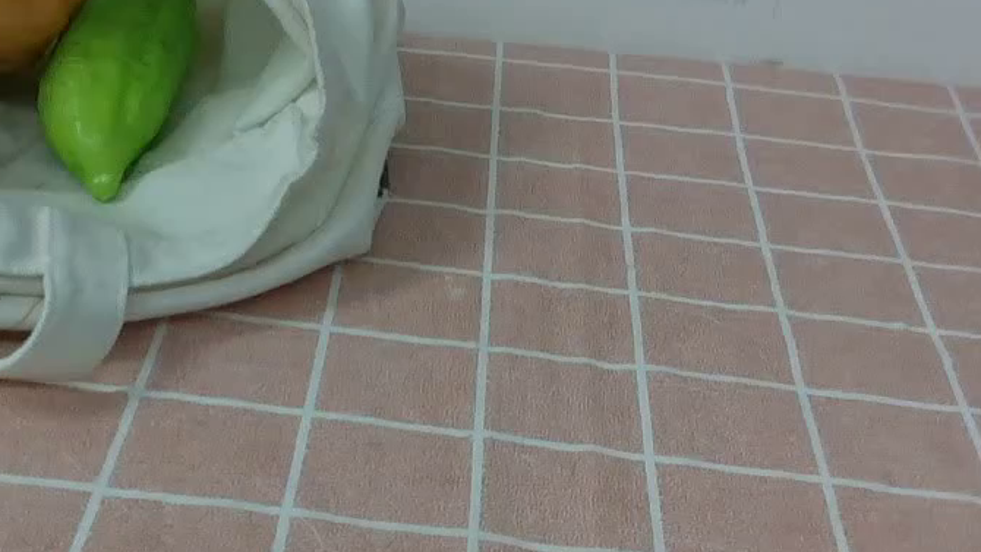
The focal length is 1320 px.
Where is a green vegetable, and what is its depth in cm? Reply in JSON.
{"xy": [125, 49], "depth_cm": 39.7}
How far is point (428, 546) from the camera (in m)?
0.31
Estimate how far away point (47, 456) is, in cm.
31.9
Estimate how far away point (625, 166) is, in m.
0.46
